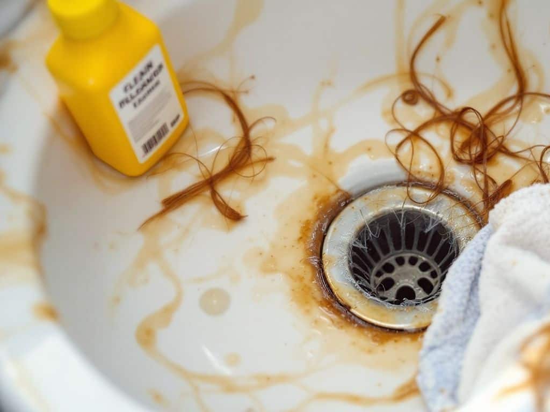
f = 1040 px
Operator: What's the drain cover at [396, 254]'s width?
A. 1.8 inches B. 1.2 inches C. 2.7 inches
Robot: C
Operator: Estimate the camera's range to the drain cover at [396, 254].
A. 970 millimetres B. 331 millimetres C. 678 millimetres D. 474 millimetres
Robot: D
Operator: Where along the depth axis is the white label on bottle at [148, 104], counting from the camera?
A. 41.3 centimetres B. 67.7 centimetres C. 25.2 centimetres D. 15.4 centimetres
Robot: A
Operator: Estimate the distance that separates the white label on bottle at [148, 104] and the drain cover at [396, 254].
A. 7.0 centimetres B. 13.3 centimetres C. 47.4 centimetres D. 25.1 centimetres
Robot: B
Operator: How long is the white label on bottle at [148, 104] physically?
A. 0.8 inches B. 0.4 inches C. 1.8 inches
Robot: C
